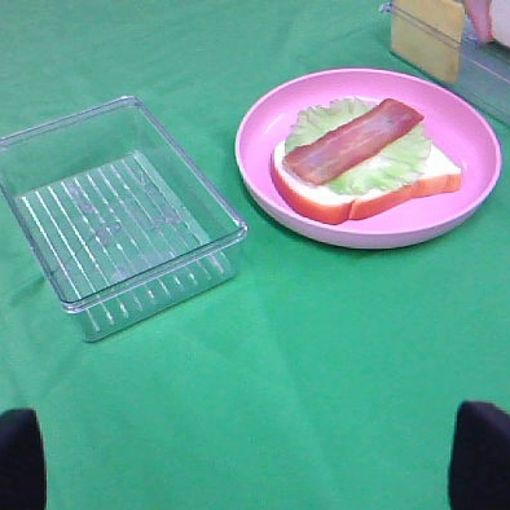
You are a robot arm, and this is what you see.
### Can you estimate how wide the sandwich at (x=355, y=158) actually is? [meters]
For the sandwich at (x=355, y=158), the width is 0.130 m.

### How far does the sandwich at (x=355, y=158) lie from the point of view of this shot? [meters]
The range from the camera to the sandwich at (x=355, y=158) is 0.506 m.

